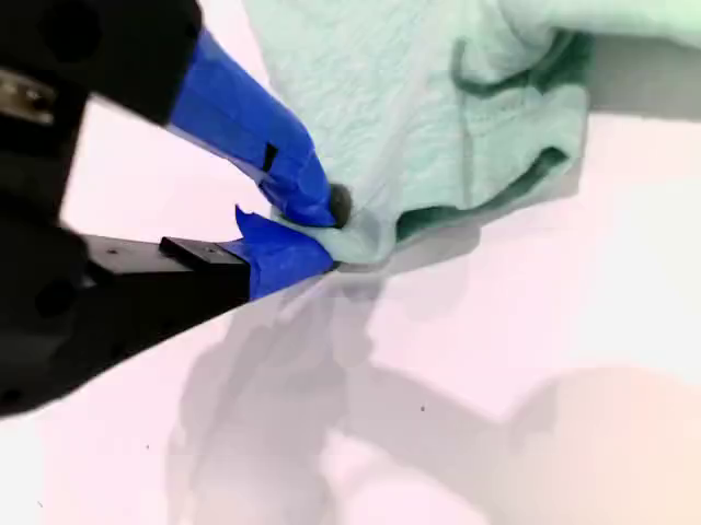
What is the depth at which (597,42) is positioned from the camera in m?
0.106
